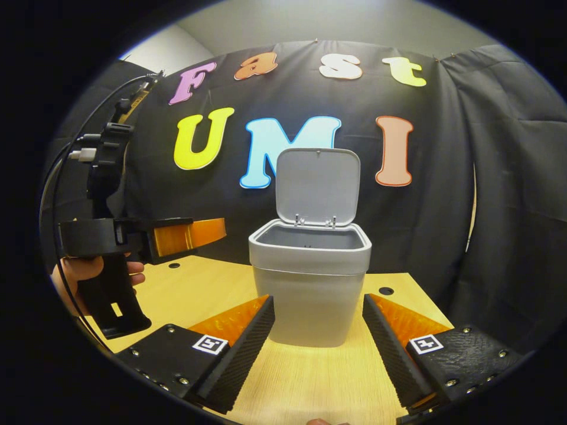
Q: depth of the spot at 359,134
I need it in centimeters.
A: Around 55.6 centimeters
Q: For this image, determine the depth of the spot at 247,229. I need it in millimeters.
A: Around 712 millimeters
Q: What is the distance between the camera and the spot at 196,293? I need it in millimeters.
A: Around 507 millimeters
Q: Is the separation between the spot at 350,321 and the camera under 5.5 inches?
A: Nope
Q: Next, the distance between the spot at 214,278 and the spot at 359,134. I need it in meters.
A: Around 0.780 meters
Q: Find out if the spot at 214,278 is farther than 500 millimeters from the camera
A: Yep
